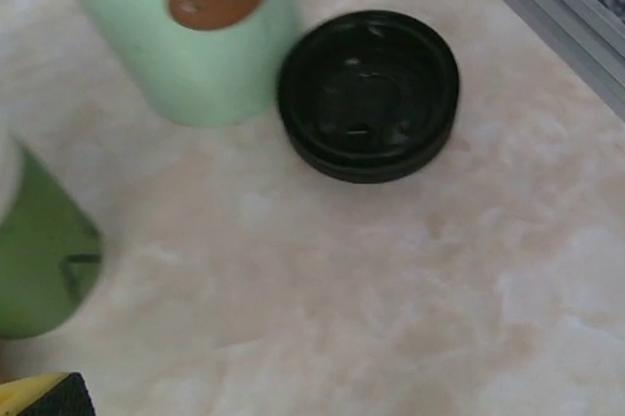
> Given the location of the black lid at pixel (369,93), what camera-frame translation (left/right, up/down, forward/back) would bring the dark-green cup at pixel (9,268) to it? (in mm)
right by 134 mm, up by 78 mm, forward by 83 mm
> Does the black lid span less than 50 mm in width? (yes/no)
no
